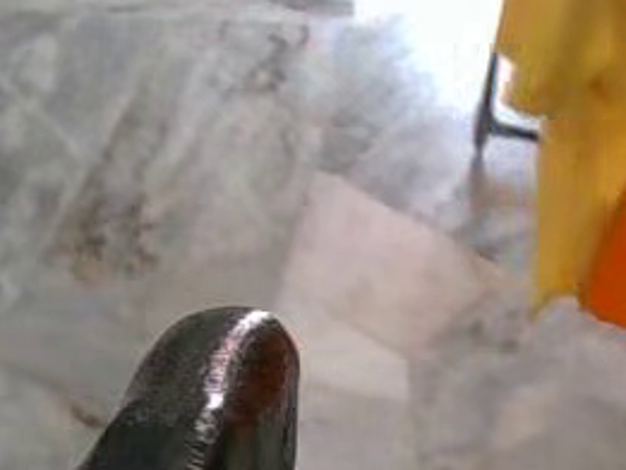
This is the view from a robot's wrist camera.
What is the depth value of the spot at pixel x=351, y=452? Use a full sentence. In this image, the depth of the spot at pixel x=351, y=452 is roughly 101.4 cm.
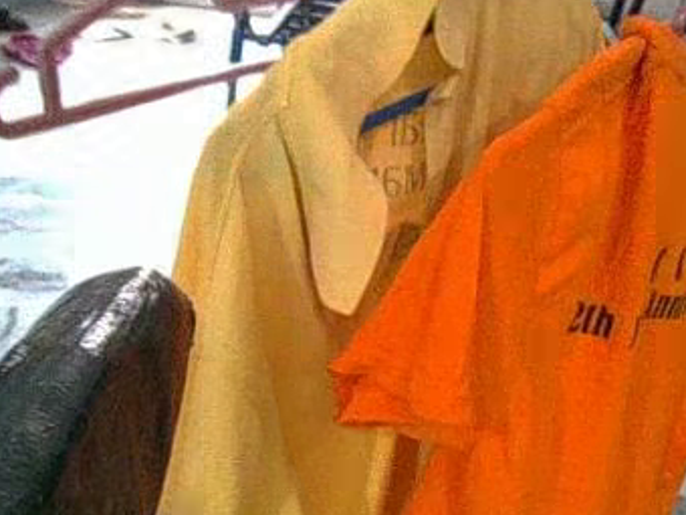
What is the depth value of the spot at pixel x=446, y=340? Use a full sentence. In this image, the depth of the spot at pixel x=446, y=340 is roughly 40.6 cm.
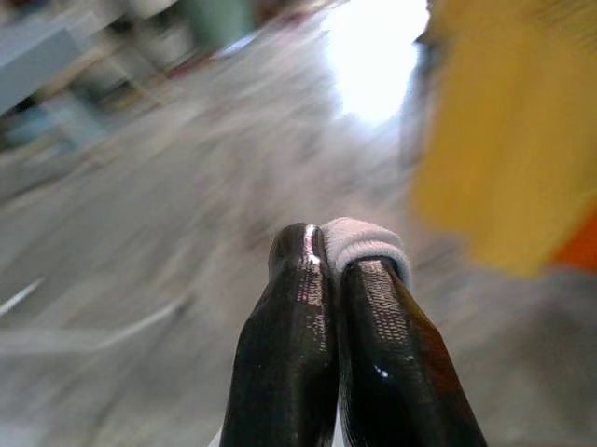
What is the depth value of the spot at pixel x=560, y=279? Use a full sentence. In this image, the depth of the spot at pixel x=560, y=279 is roughly 93.0 cm.
